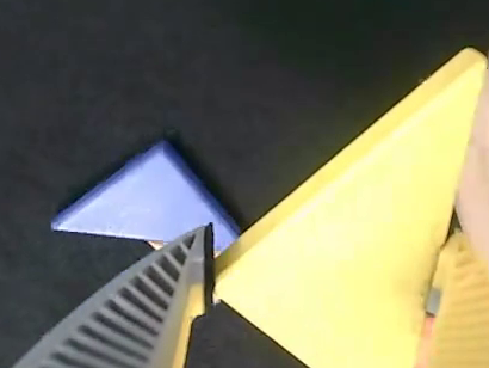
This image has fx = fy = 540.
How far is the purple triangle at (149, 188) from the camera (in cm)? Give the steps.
Actual size ≈ 3.2 cm
Edges: (144, 240), (155, 145)
Size in the image = √((155 − 144)² + (240 − 145)²) = 96 px
Depth = focal length × actual size / size in the image = 540 × 3.2 / 96 = 18.0 cm
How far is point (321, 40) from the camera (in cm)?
15.5
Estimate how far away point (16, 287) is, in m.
0.194
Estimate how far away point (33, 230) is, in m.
0.182
